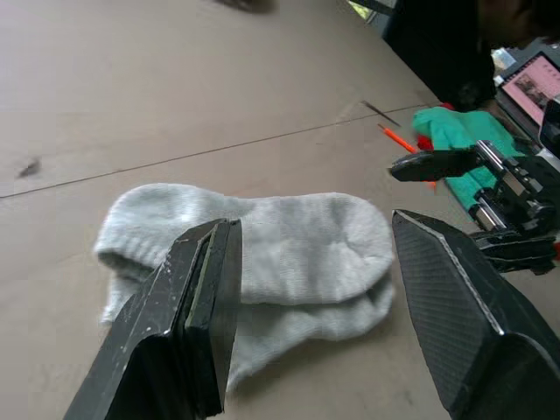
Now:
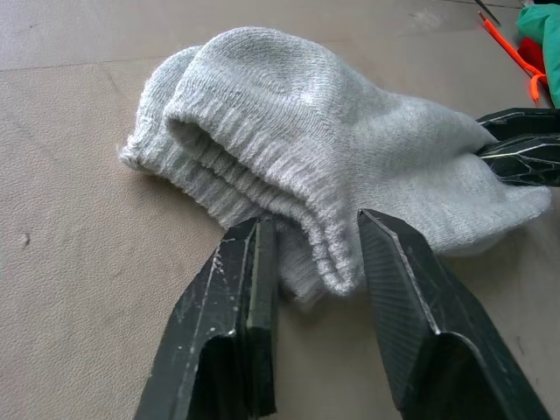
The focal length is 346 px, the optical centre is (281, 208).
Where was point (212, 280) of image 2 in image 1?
on the gripper
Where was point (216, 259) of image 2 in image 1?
on the gripper
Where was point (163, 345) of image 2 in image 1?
on the gripper
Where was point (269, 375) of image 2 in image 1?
on the gripper
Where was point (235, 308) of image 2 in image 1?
on the gripper
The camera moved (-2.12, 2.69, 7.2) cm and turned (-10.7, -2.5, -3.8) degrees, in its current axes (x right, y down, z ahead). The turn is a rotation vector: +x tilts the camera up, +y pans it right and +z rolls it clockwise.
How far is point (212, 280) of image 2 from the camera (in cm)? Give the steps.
Match in image 1: it moves with the camera, so can't triangulate
Depth by eye ≈ 6.7 cm
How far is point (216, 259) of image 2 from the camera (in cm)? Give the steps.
Match in image 1: it moves with the camera, so can't triangulate
Depth by eye ≈ 7.4 cm
